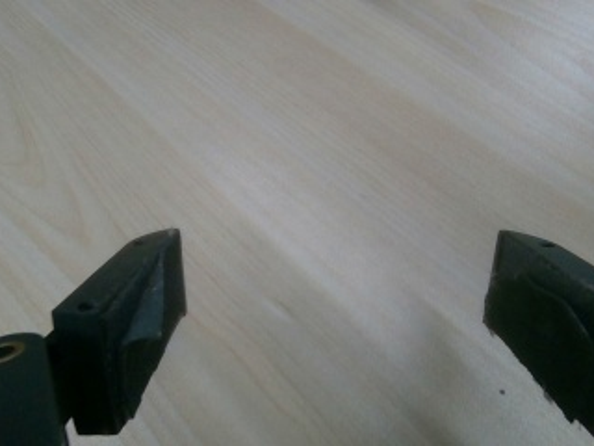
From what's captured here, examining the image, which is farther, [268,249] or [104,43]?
[104,43]

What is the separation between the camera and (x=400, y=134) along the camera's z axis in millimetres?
155

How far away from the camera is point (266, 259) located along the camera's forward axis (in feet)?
0.452

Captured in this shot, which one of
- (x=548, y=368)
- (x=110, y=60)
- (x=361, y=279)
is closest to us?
(x=548, y=368)

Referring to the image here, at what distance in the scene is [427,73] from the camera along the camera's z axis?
0.548 ft

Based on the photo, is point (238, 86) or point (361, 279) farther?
point (238, 86)

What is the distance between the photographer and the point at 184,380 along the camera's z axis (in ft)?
0.403

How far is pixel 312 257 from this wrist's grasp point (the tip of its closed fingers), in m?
0.025

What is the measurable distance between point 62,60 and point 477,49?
0.186 m

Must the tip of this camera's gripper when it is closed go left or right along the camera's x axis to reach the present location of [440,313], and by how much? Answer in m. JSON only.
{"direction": "right", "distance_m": 0.036}

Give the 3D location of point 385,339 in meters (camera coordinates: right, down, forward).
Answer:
(0.027, 0.036, 0.124)

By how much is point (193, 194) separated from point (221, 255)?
2.7 cm

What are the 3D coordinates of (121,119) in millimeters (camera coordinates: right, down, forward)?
(-73, -43, 167)

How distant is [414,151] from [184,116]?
0.306 ft

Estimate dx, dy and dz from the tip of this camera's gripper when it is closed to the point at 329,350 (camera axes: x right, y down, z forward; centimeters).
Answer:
(0.1, 3.3, 1.2)

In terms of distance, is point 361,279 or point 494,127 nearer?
point 361,279

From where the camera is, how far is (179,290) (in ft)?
0.309

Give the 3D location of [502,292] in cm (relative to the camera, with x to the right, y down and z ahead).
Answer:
(4.5, 1.5, 8.9)

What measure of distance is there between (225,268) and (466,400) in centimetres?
8.4

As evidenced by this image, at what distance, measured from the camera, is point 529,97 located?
0.159 metres

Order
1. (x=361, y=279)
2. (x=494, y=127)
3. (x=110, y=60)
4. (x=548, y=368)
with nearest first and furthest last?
(x=548, y=368) < (x=361, y=279) < (x=494, y=127) < (x=110, y=60)

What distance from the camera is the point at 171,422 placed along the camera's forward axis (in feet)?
0.388

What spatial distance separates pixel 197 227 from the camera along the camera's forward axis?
0.473 feet

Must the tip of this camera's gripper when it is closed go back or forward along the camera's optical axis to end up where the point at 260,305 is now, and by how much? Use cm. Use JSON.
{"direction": "forward", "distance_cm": 1.9}

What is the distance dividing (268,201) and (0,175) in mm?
109

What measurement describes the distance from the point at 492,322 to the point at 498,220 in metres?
0.056

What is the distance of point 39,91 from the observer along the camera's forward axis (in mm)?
177
